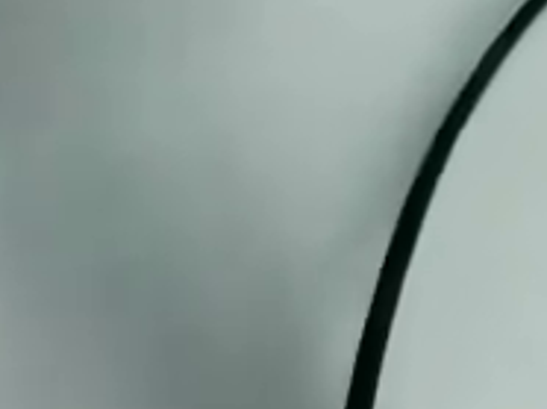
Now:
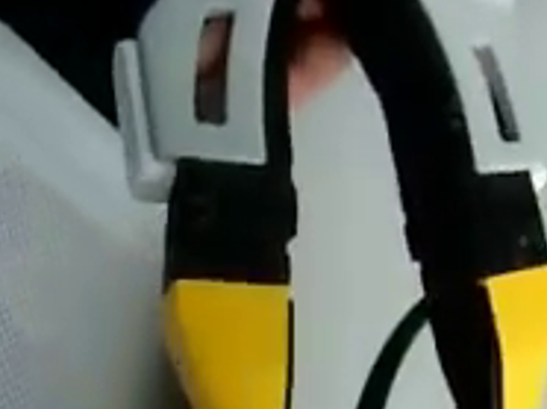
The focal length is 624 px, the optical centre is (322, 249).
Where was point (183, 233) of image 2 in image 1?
moved
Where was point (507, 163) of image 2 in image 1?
moved
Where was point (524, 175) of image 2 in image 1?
moved
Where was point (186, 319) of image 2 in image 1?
moved
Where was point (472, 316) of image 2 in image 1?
moved
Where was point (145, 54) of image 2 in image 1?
moved
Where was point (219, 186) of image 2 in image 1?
moved
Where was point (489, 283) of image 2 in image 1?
moved
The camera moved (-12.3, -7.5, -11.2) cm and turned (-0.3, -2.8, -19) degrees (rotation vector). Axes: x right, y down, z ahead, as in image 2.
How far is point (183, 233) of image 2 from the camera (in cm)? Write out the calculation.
Match in image 1: it moved, so can't triangulate
Depth by eye ≈ 11.0 cm
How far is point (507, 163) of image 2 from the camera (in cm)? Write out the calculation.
Match in image 1: it moved, so can't triangulate
Depth by eye ≈ 13.0 cm
